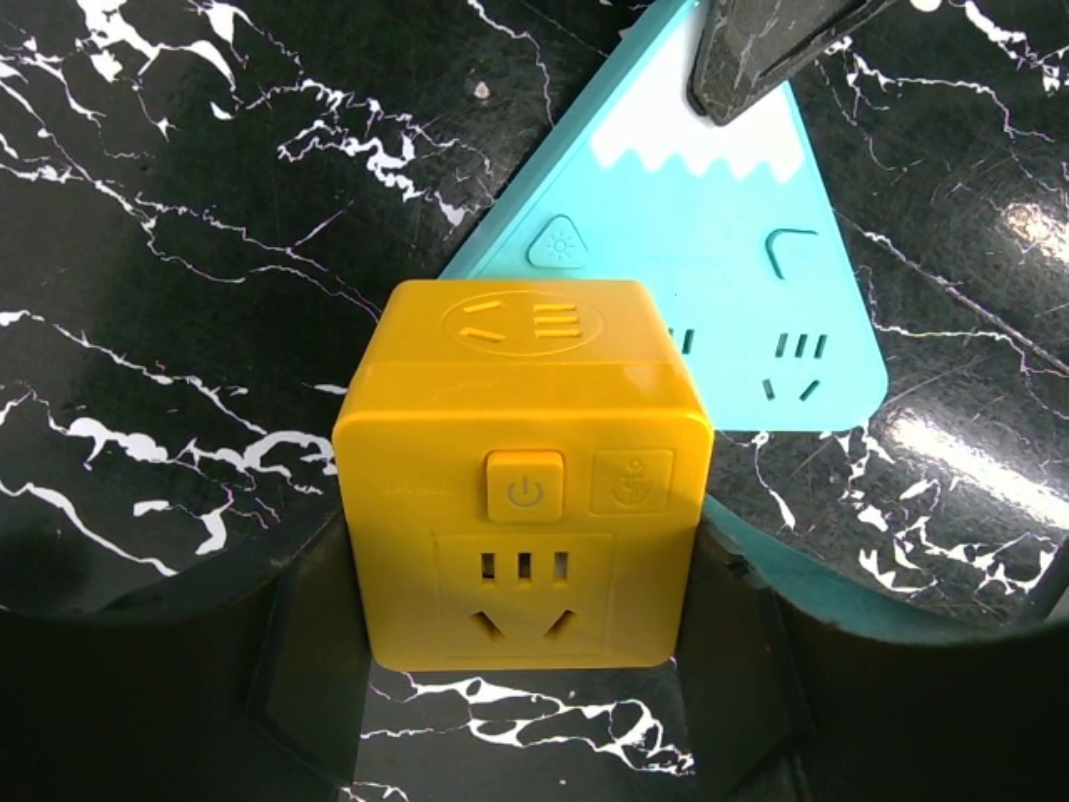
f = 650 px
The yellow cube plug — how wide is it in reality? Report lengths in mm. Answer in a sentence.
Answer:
The span of the yellow cube plug from edge to edge is 57 mm.
